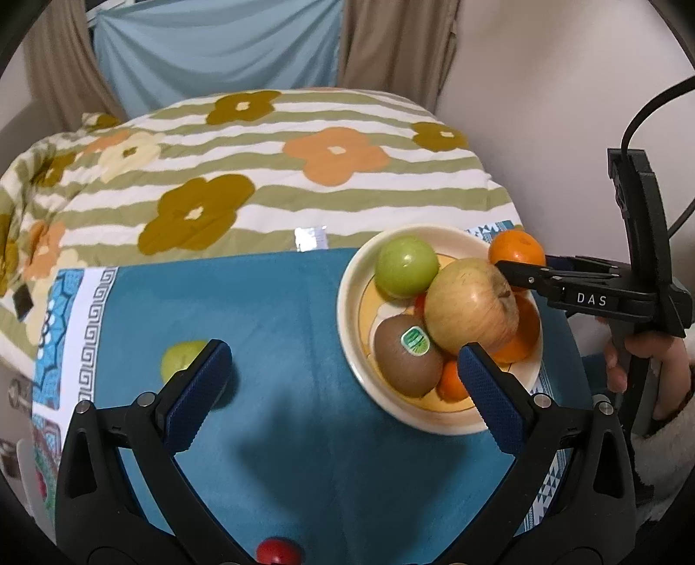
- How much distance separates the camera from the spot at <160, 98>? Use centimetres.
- Maybe 93.4cm.
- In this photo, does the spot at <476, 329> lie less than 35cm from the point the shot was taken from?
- Yes.
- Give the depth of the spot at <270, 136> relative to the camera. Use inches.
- 27.7in from the camera.
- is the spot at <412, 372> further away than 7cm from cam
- Yes.
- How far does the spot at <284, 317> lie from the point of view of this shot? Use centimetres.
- Somewhere near 22.8cm.
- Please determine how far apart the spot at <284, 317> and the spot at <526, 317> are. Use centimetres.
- I get 21.2cm.
